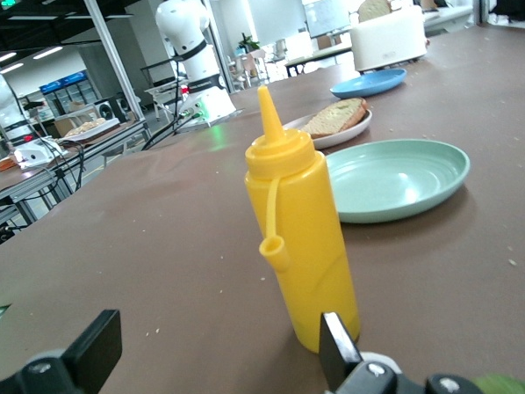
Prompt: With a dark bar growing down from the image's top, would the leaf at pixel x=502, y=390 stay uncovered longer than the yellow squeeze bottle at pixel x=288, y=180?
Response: yes

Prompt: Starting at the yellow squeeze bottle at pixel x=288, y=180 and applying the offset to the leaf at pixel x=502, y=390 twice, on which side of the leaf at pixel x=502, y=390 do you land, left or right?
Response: right

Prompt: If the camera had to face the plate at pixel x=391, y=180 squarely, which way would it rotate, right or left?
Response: right

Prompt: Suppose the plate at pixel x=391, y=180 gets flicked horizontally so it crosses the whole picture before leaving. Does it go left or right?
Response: left

